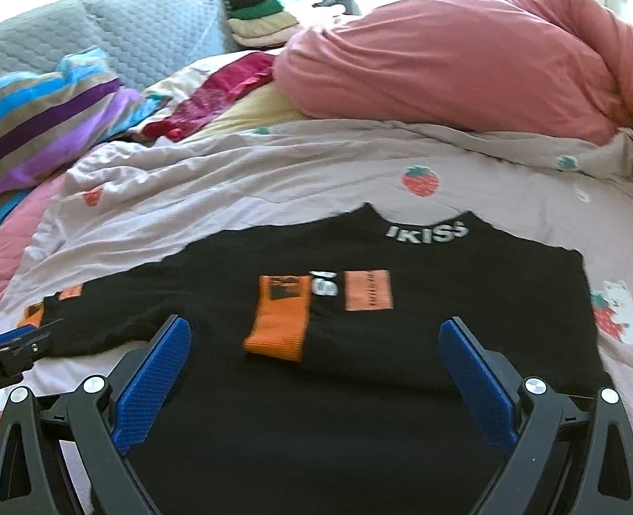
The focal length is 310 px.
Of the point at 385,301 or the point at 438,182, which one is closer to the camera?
the point at 385,301

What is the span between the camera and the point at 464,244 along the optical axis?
31.3cm

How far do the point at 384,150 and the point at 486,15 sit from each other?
0.308 m

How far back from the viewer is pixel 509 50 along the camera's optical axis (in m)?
0.334

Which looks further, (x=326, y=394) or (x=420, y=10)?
(x=420, y=10)

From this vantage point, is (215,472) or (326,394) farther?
(326,394)

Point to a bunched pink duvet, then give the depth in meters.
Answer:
(469, 65), 0.377 meters

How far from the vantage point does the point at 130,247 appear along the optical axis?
39.3 cm

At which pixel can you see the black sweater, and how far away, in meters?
(318, 407), 0.215 meters

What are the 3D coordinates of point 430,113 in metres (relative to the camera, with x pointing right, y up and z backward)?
(0.196, 0.244, -0.462)

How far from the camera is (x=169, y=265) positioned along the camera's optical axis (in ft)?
1.131

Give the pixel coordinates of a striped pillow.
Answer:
(30,125)

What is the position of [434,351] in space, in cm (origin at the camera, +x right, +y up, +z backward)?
(9.7, -7.9, -23.4)

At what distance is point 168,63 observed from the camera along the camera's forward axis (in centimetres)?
102.0

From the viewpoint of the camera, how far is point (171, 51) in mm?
1019

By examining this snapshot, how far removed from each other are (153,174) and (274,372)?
0.418 metres

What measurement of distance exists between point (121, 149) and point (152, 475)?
61.1 centimetres

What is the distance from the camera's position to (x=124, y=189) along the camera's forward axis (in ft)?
1.525

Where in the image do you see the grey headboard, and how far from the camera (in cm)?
(126, 24), 76.7 cm

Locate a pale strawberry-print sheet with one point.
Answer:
[494,186]

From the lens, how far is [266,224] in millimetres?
389

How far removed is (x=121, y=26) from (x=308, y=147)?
104.1cm
